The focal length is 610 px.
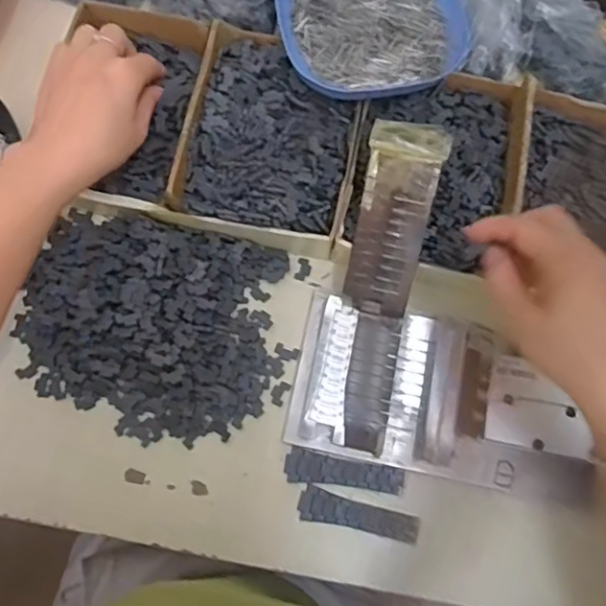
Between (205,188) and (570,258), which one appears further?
(205,188)

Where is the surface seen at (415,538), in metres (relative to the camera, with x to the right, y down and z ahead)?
(0.079, 0.166, 0.431)

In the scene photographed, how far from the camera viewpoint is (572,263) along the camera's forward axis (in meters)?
0.317

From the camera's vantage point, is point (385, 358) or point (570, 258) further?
point (385, 358)

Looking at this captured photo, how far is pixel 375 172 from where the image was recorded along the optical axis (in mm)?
427

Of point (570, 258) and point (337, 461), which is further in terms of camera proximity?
point (337, 461)

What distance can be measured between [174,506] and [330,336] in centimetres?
16.4

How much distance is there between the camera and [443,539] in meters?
0.424

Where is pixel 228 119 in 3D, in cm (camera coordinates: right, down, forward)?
(-5.7, -14.0, 46.6)

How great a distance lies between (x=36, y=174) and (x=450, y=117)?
0.315 meters

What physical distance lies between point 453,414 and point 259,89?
0.937ft

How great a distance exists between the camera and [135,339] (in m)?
0.433

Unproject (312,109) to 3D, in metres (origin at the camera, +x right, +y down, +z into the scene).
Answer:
(0.007, -0.152, 0.482)

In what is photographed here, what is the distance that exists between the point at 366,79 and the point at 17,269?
291mm

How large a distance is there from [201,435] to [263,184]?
0.632 feet

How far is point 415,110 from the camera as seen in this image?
49.4 cm

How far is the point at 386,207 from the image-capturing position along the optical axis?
1.427 feet

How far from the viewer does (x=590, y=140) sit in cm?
49.2

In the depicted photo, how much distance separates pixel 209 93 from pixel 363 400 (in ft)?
0.846

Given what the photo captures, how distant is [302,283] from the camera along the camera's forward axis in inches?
18.95

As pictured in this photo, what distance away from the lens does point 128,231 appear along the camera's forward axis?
18.09 inches
